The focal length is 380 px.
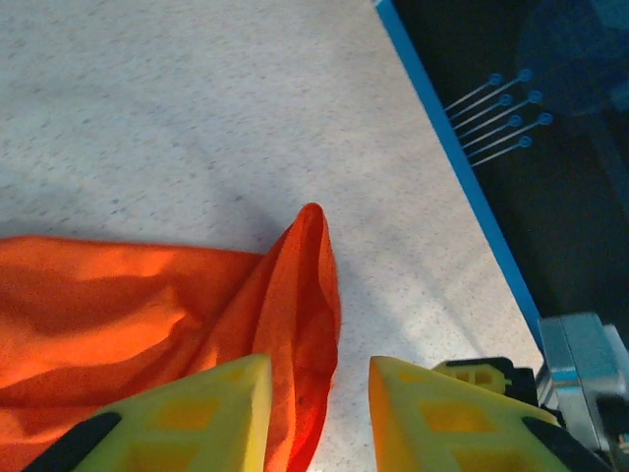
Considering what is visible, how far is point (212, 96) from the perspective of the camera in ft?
1.261

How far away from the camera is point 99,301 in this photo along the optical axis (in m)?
0.260

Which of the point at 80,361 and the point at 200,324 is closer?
the point at 80,361

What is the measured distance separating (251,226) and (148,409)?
0.308 meters

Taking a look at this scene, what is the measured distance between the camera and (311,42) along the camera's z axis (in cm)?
50.0

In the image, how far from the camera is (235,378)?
0.077 meters

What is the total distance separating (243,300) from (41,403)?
0.484ft

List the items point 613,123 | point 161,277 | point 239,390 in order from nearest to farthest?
point 239,390 < point 161,277 < point 613,123

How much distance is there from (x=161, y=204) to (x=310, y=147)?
0.621 feet

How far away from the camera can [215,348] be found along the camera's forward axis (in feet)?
0.963

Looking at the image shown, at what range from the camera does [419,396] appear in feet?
0.228

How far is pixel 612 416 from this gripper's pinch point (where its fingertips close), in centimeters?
11.7

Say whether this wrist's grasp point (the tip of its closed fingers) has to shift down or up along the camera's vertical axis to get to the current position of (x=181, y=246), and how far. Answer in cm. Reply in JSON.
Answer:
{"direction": "up", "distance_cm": 2.5}

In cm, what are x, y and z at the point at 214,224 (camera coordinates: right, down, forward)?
(-9.0, -1.0, 34.7)

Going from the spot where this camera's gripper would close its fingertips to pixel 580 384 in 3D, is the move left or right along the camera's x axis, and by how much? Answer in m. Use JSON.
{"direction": "right", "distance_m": 0.096}

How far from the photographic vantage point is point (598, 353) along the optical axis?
14.5 centimetres

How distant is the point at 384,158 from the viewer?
52.2 cm

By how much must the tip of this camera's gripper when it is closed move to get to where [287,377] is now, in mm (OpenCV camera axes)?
(-23, 82, 220)

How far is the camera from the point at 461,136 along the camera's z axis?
673 millimetres

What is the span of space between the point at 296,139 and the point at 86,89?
0.683ft

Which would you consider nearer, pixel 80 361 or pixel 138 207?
pixel 80 361

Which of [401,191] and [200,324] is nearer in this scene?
[200,324]

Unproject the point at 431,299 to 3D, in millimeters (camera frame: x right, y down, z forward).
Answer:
(153, 83, 497)

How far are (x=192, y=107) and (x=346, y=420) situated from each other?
33.7 cm

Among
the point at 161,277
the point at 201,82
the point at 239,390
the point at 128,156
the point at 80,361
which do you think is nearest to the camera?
the point at 239,390

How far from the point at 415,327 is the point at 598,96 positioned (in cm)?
40.9

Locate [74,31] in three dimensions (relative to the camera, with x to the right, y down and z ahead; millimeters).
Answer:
(-203, -171, 319)
